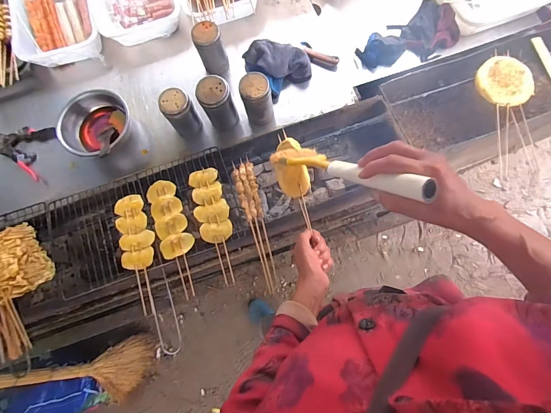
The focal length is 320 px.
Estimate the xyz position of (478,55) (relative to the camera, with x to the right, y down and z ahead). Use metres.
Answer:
(0.511, -0.381, 0.775)

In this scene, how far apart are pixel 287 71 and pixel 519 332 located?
0.661m

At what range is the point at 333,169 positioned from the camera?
0.429 metres

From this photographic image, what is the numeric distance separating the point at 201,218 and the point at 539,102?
83.9 centimetres

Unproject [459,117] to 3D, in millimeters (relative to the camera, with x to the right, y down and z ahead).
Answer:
(471, -228, 794)

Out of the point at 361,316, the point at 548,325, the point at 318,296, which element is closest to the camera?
the point at 548,325

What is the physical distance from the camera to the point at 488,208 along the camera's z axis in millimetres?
336

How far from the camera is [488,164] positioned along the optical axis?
4.657 feet

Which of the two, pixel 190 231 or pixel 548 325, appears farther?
pixel 190 231

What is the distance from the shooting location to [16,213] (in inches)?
27.65

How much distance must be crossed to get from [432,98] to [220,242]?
2.037ft

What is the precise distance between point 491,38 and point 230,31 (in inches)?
26.11

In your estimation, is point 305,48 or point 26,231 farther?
point 305,48

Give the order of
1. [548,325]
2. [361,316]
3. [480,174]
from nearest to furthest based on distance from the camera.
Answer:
[548,325] → [361,316] → [480,174]

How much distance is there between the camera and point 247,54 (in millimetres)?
751

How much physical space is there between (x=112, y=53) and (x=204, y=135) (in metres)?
0.320

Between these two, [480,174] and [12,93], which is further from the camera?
[480,174]

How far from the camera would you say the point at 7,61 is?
2.476ft

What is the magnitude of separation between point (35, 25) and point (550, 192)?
197.4 cm

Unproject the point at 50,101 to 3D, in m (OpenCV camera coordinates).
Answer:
(-0.544, -0.256, 0.785)

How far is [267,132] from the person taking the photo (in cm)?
74.9

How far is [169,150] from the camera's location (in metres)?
0.749

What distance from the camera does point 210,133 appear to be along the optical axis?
0.775 metres
